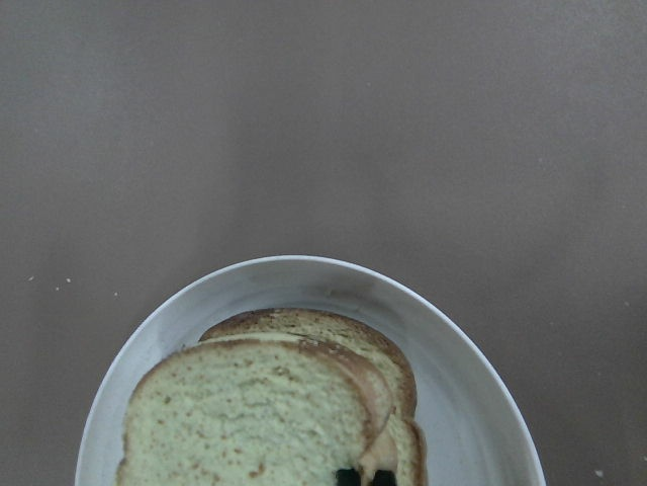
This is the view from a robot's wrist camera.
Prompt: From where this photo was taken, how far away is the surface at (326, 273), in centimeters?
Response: 20.5 centimeters.

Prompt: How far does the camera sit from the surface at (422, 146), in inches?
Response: 8.9 inches.

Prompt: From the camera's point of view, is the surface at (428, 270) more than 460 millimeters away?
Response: No.

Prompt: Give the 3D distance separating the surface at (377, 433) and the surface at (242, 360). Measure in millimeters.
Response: 59 millimeters.

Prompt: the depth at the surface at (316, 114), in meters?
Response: 0.245 meters.

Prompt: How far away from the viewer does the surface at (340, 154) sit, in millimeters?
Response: 238 millimeters.

